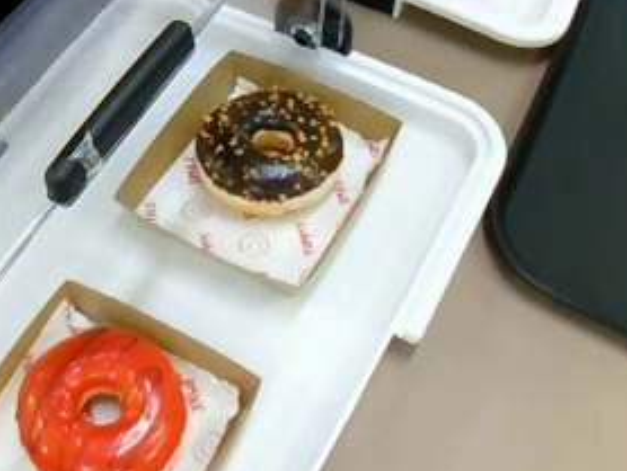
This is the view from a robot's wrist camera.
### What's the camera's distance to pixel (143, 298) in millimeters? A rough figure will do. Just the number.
482

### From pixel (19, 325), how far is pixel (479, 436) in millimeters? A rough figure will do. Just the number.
279

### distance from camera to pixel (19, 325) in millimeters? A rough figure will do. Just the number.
466

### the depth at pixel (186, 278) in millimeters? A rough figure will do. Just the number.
490

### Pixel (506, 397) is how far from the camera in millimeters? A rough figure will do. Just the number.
465

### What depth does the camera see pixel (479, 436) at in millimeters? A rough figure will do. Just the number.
453

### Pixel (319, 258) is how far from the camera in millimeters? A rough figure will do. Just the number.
502

